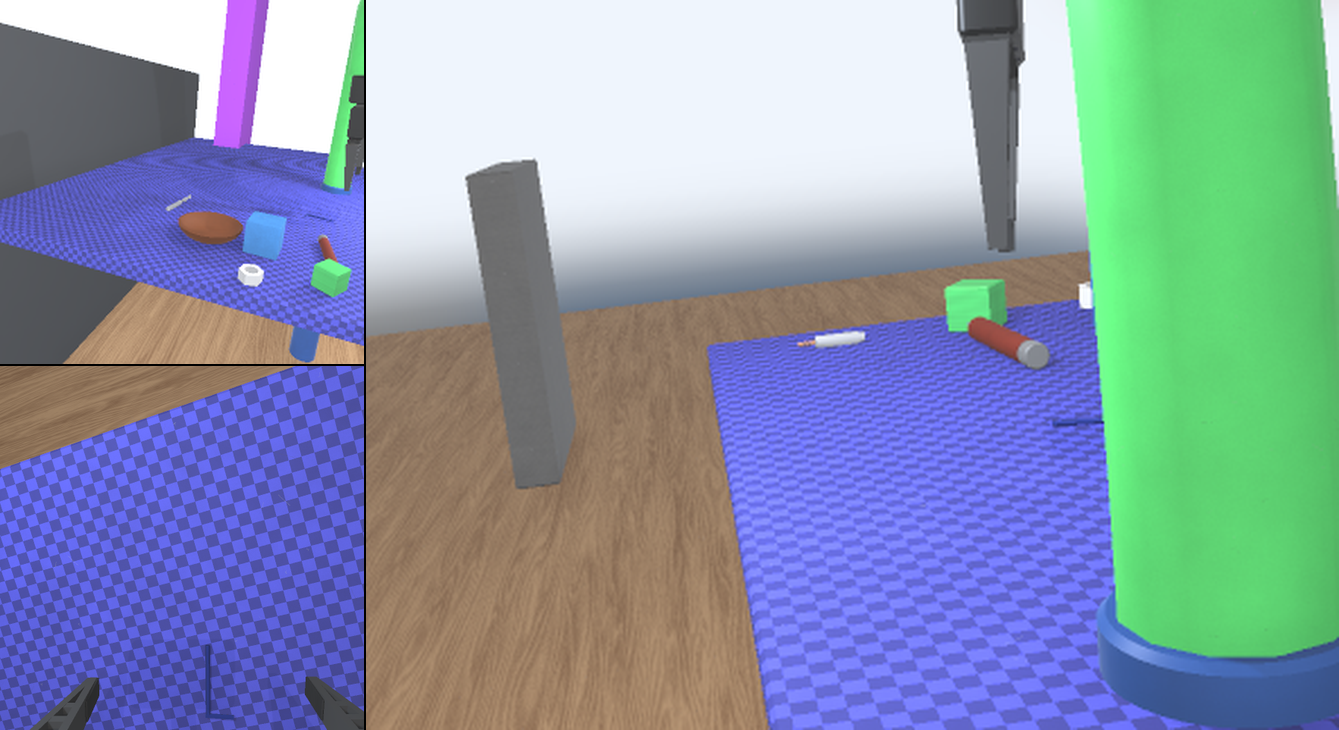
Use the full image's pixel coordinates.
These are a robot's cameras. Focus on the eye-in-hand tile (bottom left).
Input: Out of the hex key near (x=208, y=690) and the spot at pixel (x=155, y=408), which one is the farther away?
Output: That's the spot at pixel (x=155, y=408).
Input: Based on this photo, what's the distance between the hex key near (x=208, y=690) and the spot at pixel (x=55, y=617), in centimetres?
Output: Somewhere around 14.2 centimetres.
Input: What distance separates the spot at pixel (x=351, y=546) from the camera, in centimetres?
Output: That's 23.8 centimetres.
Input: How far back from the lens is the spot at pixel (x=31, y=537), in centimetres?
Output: About 27.9 centimetres from the camera.
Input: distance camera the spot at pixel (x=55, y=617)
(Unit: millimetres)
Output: About 283 millimetres.
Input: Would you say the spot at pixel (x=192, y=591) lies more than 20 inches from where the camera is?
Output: no
